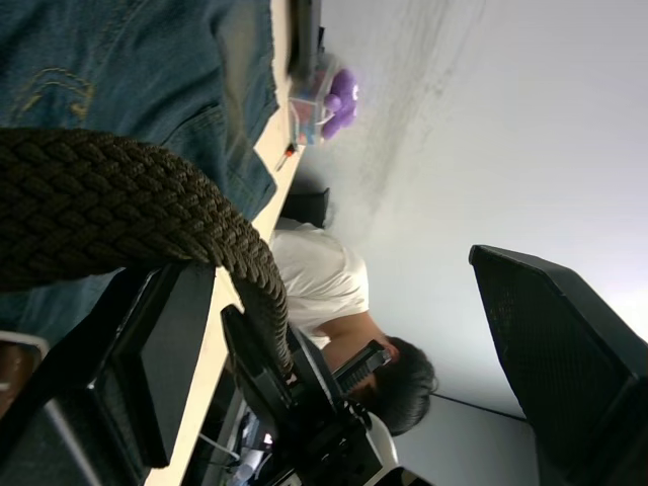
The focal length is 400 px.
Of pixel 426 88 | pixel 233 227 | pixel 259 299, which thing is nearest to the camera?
pixel 233 227

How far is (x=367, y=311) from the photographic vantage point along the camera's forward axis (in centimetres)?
104.4

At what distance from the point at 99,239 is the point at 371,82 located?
2.575 feet

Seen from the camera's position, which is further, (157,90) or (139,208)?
(157,90)

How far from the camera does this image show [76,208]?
0.213 ft

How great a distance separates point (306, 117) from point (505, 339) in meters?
0.571

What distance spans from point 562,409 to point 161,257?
75mm

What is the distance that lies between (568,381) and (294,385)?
0.143 meters

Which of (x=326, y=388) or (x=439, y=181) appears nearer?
(x=326, y=388)

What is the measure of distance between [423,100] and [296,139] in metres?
0.304

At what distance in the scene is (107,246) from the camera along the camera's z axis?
0.218ft

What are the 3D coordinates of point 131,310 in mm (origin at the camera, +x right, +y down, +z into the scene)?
(-31, 11, 64)

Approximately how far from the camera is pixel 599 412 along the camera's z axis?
2.38 inches

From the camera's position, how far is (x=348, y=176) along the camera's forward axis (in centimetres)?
99.4

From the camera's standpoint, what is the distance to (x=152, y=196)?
71 millimetres

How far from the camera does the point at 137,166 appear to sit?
7.2 cm

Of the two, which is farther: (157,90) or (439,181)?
(439,181)

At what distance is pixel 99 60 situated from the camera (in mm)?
179

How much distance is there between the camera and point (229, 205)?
0.283 feet

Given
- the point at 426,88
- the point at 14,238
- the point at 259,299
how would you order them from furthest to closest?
the point at 426,88 → the point at 259,299 → the point at 14,238

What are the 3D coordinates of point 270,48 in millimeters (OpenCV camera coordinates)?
(-59, -218, 446)

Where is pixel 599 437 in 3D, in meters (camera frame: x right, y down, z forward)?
(0.043, 0.030, 0.060)
